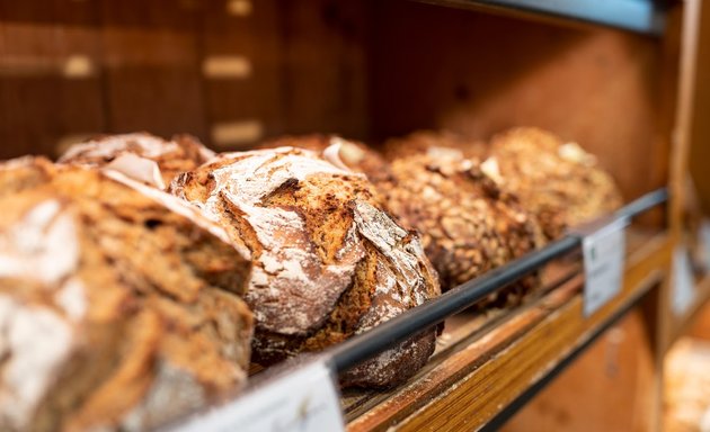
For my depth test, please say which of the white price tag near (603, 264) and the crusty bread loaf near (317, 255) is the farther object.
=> white price tag
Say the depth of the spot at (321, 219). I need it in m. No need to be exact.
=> 0.96
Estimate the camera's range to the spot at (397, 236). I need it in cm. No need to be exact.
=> 99
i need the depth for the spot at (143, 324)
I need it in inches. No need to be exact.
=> 28
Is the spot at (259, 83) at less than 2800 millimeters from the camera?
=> Yes.
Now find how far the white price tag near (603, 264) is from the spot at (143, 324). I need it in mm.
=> 750
